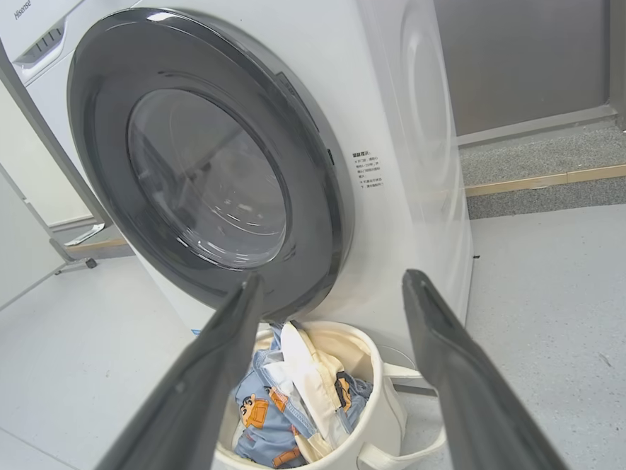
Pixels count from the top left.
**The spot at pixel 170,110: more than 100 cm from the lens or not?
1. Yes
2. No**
2

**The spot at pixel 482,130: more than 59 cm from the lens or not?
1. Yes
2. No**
1

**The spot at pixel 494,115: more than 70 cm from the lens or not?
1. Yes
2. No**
1

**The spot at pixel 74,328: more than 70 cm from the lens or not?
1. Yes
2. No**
1

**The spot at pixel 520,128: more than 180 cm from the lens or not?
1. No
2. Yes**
1

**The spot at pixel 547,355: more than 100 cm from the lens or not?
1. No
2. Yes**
1

